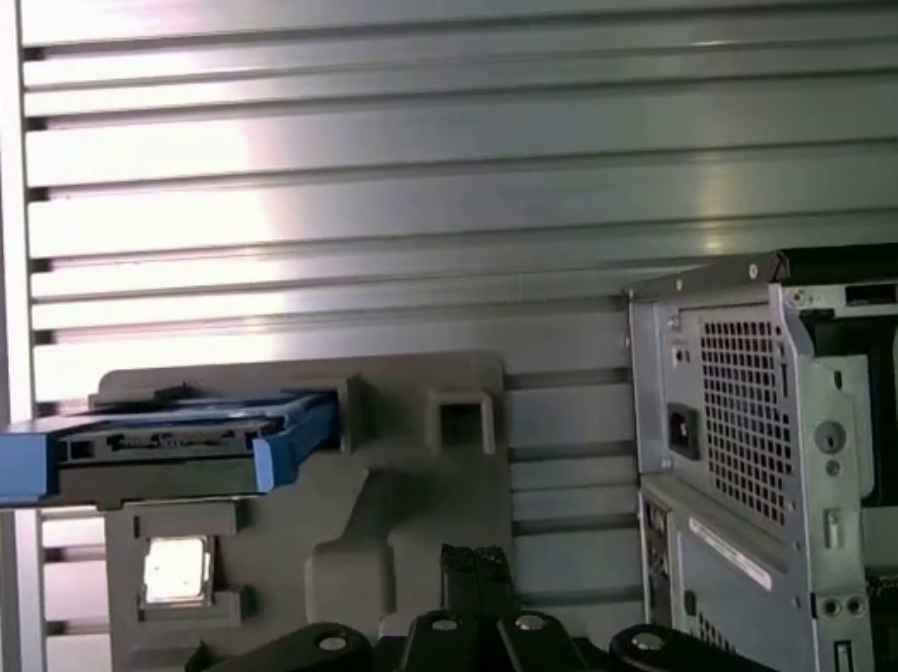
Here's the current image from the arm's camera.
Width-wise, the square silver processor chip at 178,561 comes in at 35 millimeters.
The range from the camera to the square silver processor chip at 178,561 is 349 millimeters.
